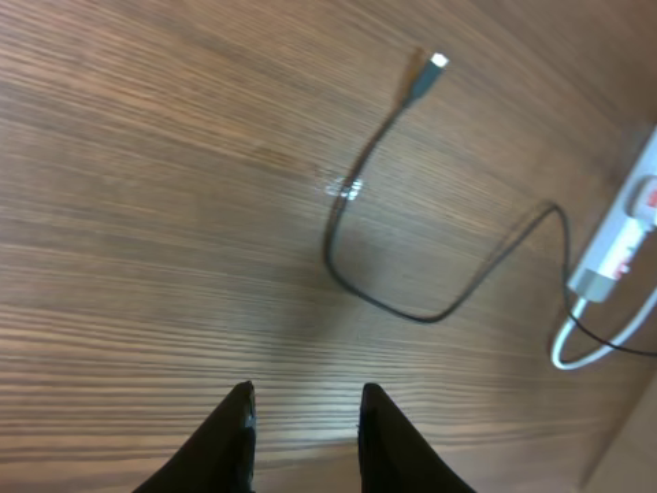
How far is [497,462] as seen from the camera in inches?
24.69

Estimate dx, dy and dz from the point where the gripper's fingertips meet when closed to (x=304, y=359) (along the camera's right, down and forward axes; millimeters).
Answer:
(-17, 60, 276)

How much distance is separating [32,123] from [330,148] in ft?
0.571

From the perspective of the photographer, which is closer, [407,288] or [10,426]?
[10,426]

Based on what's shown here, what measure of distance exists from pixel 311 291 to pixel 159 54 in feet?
0.634

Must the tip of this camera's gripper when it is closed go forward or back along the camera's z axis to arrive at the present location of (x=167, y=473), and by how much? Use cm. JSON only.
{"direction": "back", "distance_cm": 3.8}

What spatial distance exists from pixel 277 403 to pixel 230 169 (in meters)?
0.208

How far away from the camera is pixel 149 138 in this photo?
0.248 m

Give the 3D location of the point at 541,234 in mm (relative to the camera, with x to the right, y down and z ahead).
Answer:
(217, -12, 458)

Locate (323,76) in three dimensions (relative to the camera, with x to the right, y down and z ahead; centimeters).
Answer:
(-0.3, -10.8, 28.2)

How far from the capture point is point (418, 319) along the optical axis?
419mm

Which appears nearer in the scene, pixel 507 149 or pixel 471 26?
pixel 471 26

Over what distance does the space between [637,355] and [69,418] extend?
30.88 inches

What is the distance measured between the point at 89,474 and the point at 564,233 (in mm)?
491

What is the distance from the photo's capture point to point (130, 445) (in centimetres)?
32.3

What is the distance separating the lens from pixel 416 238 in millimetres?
377

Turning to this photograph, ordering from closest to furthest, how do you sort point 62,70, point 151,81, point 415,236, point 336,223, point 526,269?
point 62,70, point 151,81, point 336,223, point 415,236, point 526,269

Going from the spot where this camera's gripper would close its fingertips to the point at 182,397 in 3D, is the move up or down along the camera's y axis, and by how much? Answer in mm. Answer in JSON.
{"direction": "down", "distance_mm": 79}

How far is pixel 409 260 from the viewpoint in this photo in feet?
1.259

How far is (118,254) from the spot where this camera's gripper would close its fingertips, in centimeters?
21.2

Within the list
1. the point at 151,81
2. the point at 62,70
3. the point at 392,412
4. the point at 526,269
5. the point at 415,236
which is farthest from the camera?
the point at 526,269

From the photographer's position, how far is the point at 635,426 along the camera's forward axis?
2.634 feet

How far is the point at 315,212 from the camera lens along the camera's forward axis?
0.319 m

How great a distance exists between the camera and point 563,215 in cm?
46.3

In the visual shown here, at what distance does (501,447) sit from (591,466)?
0.346 metres

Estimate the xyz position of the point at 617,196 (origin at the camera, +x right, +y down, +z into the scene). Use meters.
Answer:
(0.320, -0.056, 0.497)
